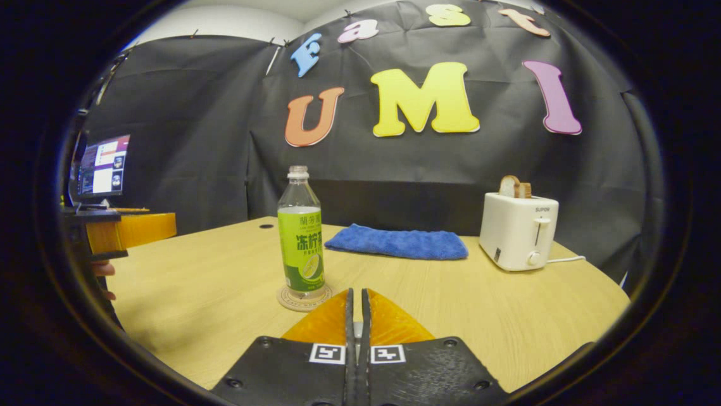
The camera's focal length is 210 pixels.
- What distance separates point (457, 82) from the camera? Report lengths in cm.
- 48.6 centimeters.
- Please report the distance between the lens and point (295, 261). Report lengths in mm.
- 240 millimeters.
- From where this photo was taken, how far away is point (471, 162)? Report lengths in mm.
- 507 millimeters.
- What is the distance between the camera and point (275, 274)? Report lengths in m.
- 0.328 meters.
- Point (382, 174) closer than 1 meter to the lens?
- Yes.
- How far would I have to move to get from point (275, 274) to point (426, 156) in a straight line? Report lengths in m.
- 0.535 meters.
